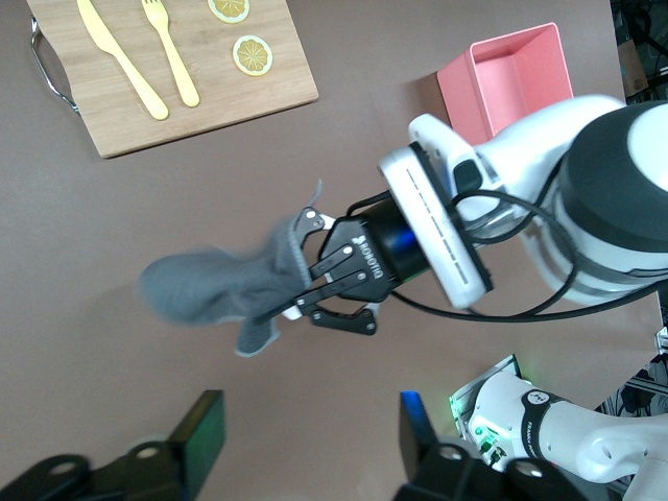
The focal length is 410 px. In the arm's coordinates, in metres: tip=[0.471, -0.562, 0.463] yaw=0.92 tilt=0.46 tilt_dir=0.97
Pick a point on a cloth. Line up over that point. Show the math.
Cloth: pixel (210, 286)
Going straight down, the gripper lands at: (219, 314)
Gap right in the picture ~ -0.008 m
Gap up in the picture ~ 0.025 m
Picture right, in the arm's axes = (cos(yaw), sin(yaw)) = (cos(0.92), sin(0.92)) = (0.606, 0.796)
Picture up, in the arm's axes = (-sin(yaw), cos(yaw)) = (-0.796, 0.606)
Move = gap right * picture right + gap up * picture up = -0.008 * (0.606, 0.796) + 0.025 * (-0.796, 0.606) = (-0.025, 0.009) m
Target = tip + move = (0.471, -0.562) + (-0.025, 0.009) = (0.446, -0.553) m
Length of the move = sqrt((-0.025)**2 + 0.009**2) = 0.027 m
Already lined up (within 0.02 m)? 0.027 >= 0.02, so no
